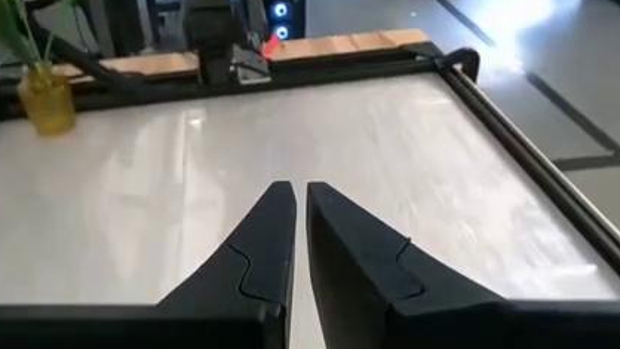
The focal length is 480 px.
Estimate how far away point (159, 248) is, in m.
0.54
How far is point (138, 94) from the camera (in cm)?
78.7
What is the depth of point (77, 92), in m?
0.79
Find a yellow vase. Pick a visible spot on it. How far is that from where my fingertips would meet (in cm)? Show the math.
Where the fingertips would meet: at (309, 207), depth ≈ 10.9 cm
Yellow vase: at (46, 101), depth ≈ 69.6 cm
Forward = object depth - fingertip depth = 69.6 - 10.9 = 58.7 cm
Right of the fingertips ≈ -32.2 cm
Down from the fingertips ≈ -5.2 cm
Distance = √(forward² + right² + down²) = √(58.7² + (-32.2)² + (-5.2)²) = 67.2 cm
